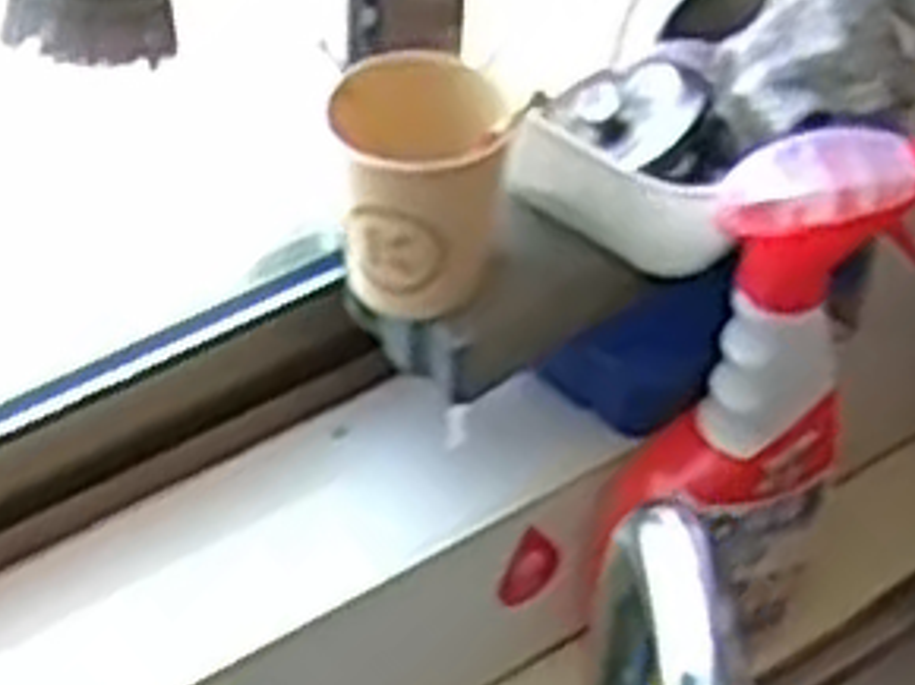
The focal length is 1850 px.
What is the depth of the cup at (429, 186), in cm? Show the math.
Edges: (417, 50), (417, 322)
Actual size ≈ 10.8 cm
Size in the image = 322 - 50 = 272 px
Depth = focal length · actual size / size in the image = 1850 · 10.8 / 272 = 73.5 cm
